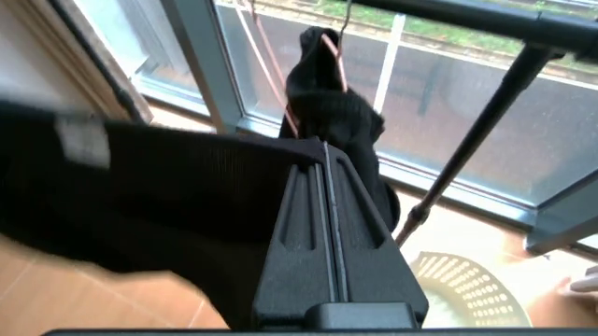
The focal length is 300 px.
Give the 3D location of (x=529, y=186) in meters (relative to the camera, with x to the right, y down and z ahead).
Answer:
(0.975, 0.083, 1.244)

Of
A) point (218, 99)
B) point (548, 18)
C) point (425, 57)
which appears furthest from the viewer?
point (218, 99)

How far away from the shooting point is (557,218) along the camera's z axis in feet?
3.818

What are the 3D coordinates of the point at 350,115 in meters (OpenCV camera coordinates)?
(0.058, -0.055, 0.320)

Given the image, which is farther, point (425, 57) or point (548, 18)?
point (425, 57)

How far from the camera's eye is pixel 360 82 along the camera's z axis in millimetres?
1151

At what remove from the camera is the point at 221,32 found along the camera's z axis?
44.22 inches

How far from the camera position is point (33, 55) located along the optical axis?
3.508ft

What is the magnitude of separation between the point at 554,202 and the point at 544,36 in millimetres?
1346

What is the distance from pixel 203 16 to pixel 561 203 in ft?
4.968

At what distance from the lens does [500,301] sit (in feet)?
3.300

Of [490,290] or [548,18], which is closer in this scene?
[548,18]

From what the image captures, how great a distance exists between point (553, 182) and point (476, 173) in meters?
0.264

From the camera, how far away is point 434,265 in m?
1.100

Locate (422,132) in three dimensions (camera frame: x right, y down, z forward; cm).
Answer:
(52.1, -14.2, 123.7)

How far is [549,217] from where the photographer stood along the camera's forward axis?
3.985ft

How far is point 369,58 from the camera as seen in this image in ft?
3.400

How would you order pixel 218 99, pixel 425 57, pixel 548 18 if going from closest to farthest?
pixel 548 18
pixel 425 57
pixel 218 99

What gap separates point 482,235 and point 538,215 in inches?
9.47

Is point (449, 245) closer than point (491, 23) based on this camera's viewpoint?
No

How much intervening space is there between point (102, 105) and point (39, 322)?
93.5 centimetres

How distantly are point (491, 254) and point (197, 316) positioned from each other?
132.4 centimetres

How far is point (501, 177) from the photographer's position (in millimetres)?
1269
